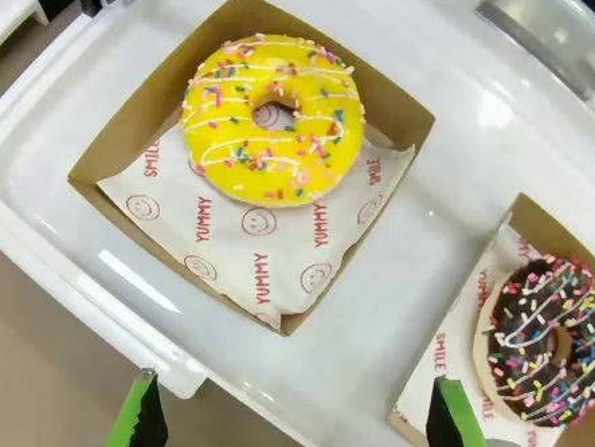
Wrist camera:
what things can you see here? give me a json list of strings ["yellow donut with sprinkles", "chocolate donut with sprinkles", "cardboard tray", "cardboard tray", "printed paper liner", "printed paper liner", "white plastic surface", "gripper fingers"]
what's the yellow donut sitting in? it's in a brown cardboard tray lined with printed paper.
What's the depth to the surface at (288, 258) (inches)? 9 inches
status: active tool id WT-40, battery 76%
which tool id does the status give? WT-40
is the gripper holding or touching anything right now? no, the gripper isn't holding anything.
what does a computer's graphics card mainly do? renders images for the display
